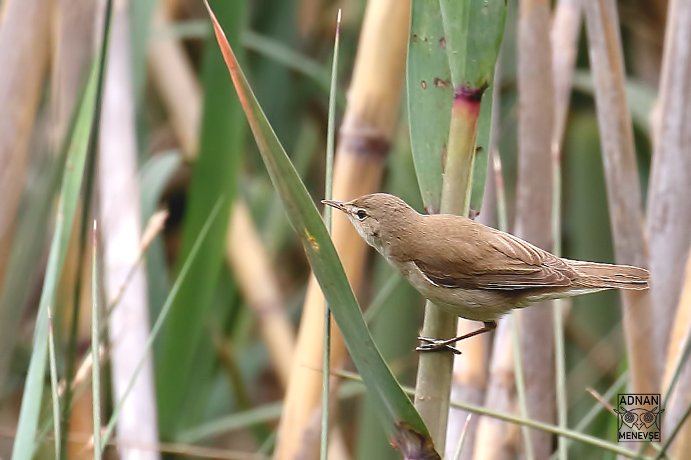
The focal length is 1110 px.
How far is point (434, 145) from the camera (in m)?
0.391
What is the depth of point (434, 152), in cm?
39.0
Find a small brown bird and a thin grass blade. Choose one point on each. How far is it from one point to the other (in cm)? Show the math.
Small brown bird: at (474, 262), depth ≈ 44.7 cm
Thin grass blade: at (163, 315), depth ≈ 42.4 cm
Difference across the image ≈ 12.3 cm
Depth difference = 44.7 - 42.4 = 2.3 cm
Total distance = √(difference across the image² + depth difference²) = √(12.3² + 2.3²) = 12.5 cm
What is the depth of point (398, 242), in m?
0.462
